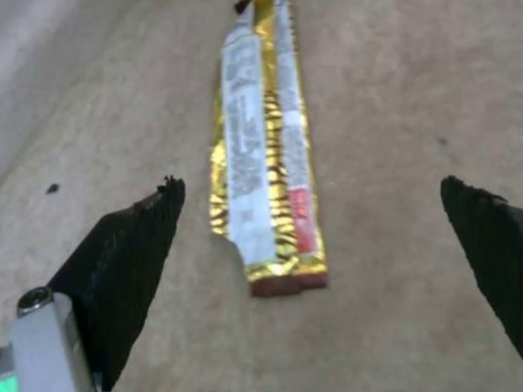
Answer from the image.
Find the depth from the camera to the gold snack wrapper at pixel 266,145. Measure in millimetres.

226 mm.

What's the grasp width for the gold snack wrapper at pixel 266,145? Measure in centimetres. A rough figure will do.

7 cm.

